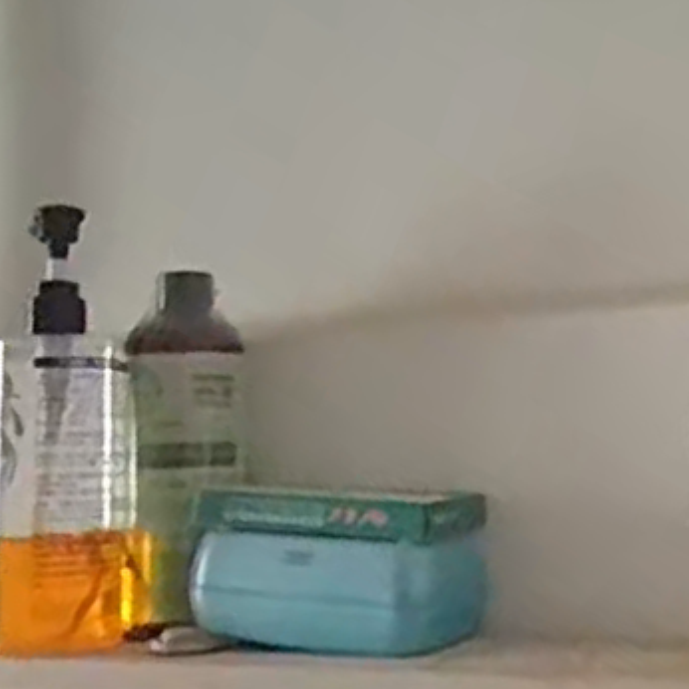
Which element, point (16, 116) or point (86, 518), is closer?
point (86, 518)

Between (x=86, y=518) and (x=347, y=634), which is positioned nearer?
(x=347, y=634)

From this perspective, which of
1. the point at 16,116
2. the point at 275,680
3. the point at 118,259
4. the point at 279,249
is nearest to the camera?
the point at 275,680

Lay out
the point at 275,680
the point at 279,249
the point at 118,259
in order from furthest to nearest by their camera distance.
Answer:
the point at 279,249 → the point at 118,259 → the point at 275,680

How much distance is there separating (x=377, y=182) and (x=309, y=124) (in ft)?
0.164

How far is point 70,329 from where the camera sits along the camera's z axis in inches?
21.76

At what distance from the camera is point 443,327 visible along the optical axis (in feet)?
2.233

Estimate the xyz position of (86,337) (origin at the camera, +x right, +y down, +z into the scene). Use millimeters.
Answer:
(-115, -3, 550)

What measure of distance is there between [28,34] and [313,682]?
486 millimetres

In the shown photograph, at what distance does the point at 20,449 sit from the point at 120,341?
0.213ft

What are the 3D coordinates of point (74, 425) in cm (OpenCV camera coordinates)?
(-11.8, 3.5, 54.1)

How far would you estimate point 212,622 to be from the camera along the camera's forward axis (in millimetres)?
494

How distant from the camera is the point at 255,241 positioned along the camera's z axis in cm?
63.9

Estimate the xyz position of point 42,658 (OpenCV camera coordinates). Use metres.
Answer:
(-0.122, 0.127, 0.509)

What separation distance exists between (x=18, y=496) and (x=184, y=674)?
123mm

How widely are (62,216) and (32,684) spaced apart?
0.205 m

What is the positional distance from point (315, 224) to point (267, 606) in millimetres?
242

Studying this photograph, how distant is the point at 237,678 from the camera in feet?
1.525

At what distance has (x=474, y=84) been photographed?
664 millimetres

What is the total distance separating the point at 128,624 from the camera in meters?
0.545

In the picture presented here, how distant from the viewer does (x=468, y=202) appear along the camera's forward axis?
68.2 centimetres

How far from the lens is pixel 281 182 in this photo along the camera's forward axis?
0.656m

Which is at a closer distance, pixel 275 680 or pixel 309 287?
pixel 275 680
